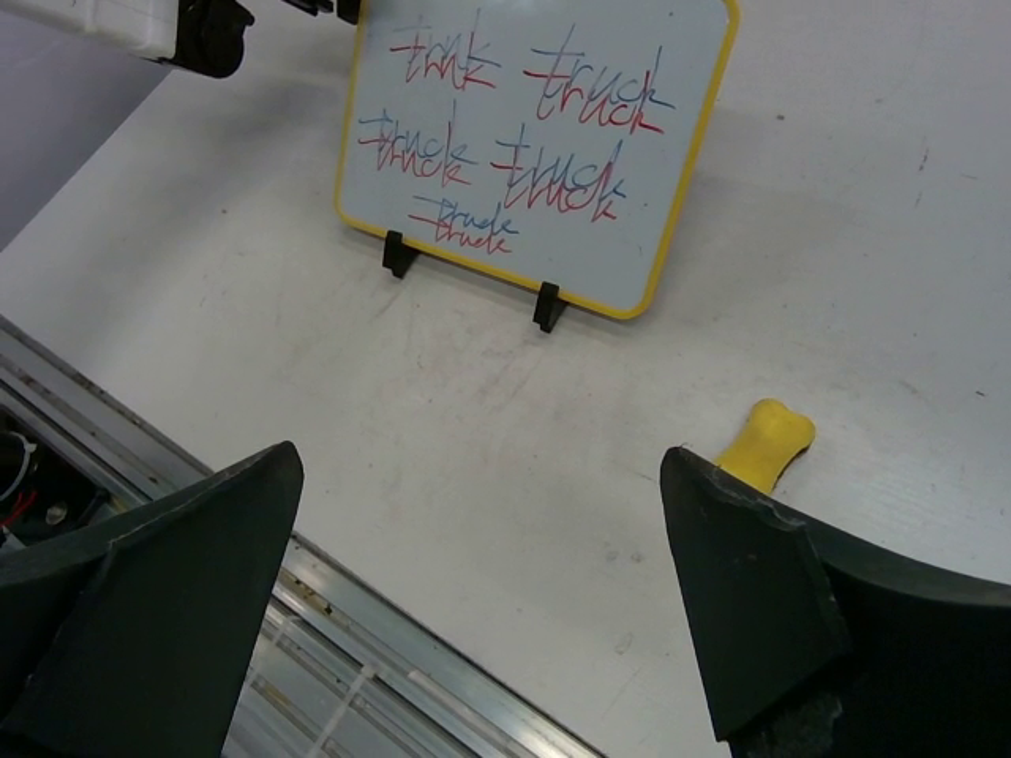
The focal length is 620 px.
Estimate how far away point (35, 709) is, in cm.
6.8
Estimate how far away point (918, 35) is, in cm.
50.4
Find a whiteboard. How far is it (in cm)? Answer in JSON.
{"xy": [525, 133], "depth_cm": 44.4}
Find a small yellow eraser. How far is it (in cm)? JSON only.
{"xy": [774, 435], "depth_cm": 38.2}
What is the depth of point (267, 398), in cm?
51.6
